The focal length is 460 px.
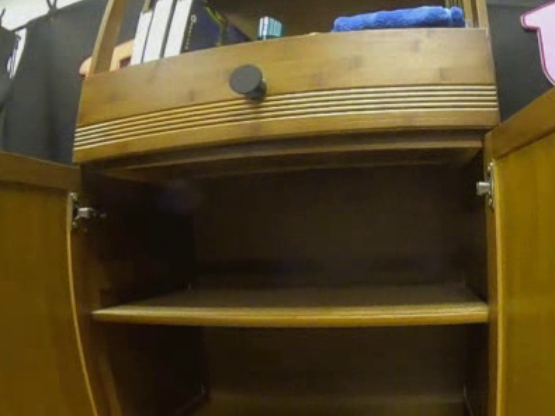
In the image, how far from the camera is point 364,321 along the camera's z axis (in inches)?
18.13

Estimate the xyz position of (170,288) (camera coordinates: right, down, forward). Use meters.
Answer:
(-0.194, 0.154, 0.775)

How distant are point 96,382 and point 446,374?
593 mm

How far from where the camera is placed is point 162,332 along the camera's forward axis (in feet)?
2.44

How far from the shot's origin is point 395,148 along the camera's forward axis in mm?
476

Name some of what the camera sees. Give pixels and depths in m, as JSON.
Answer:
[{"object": "wooden shoe cabinet", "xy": [292, 100], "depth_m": 0.501}, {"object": "blue cloth", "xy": [396, 18], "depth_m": 0.516}]

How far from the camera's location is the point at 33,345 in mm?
470

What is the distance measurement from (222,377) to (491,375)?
584 mm

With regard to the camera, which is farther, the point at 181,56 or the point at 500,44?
the point at 500,44

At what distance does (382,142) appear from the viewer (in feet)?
1.56

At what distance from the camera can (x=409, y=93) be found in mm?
467

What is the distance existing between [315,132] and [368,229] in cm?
33.3

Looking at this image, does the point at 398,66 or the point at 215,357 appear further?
the point at 215,357

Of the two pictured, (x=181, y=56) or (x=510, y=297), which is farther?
(x=181, y=56)

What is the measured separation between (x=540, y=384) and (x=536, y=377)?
0.040ft

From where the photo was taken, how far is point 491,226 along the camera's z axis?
43.8 centimetres

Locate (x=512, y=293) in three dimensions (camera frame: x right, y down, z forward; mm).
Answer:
(225, 92, 386)

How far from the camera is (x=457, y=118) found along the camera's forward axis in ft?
1.47
